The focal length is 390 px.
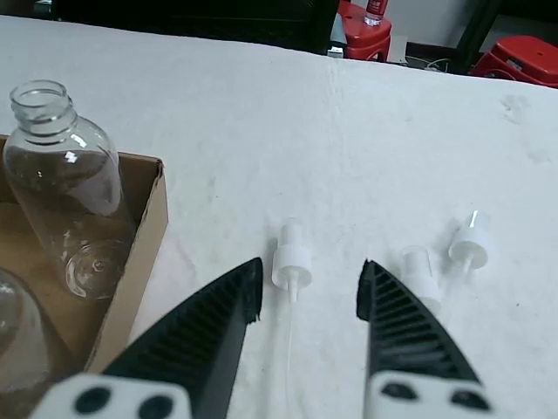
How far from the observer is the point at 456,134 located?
41.2cm

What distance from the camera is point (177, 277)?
0.876 ft

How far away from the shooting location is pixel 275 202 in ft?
1.060

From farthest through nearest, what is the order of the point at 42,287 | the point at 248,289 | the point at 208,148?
the point at 208,148
the point at 42,287
the point at 248,289

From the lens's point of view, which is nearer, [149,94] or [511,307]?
[511,307]

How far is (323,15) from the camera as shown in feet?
2.328

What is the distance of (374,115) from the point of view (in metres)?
0.416

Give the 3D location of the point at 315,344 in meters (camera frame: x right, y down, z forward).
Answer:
(0.018, 0.086, 0.253)

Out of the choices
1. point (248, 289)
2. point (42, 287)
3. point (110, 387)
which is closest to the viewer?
point (110, 387)

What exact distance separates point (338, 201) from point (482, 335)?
5.65 inches

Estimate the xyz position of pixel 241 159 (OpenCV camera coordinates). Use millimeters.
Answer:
(-40, -45, 350)

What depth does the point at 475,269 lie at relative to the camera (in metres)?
0.295

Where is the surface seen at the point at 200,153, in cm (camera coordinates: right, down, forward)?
(-7.7, -5.0, 34.7)

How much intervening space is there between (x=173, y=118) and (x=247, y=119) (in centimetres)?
6.9

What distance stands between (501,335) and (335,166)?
186mm

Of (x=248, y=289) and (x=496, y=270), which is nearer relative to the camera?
(x=248, y=289)

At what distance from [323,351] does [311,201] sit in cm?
12.5

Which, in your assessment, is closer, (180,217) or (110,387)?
(110,387)

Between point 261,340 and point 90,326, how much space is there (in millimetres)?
102

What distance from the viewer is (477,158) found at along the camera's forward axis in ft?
1.286

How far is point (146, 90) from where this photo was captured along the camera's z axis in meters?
0.393

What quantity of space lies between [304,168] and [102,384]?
292mm

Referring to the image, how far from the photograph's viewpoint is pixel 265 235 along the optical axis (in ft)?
0.987
